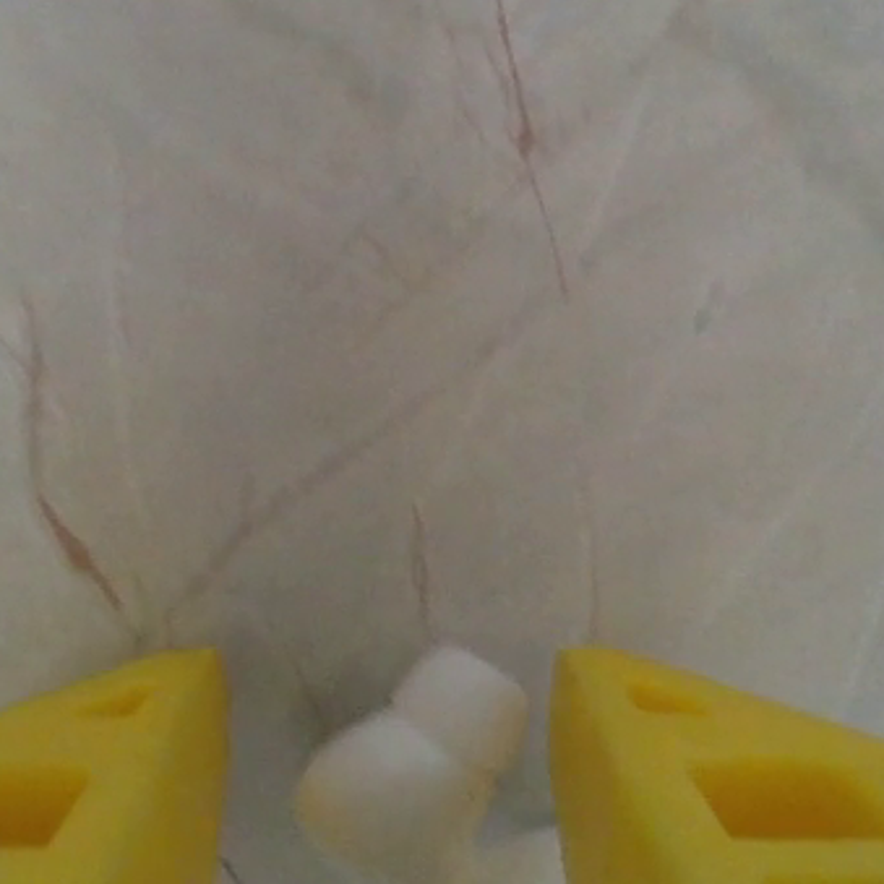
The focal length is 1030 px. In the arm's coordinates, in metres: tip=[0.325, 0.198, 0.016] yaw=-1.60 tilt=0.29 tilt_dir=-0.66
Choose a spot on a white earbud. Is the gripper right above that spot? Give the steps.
White earbud: pixel (397, 791)
Spot straight below the gripper: (387, 705)
Gap right in the picture ≈ 0.000 m
Gap up in the picture ≈ -0.007 m
Picture right, in the arm's axes = (cos(yaw), sin(yaw)) = (cos(-1.60), sin(-1.60)) = (-0.029, -1.000)
Picture up, in the arm's axes = (-sin(yaw), cos(yaw)) = (1.000, -0.029)
Move = gap right × picture right + gap up × picture up = 0.000 × (-0.029, -1.000) + (-0.007) × (1.000, -0.029) = (-0.007, 0.000) m
Target = tip + move = (0.325, 0.198) + (-0.007, 0.000) = (0.318, 0.198) m
Distance to move = √((-0.007)² + 0.000²) = 0.007 m
Lined up (within 0.02 m)? 0.007 < 0.02, so yes
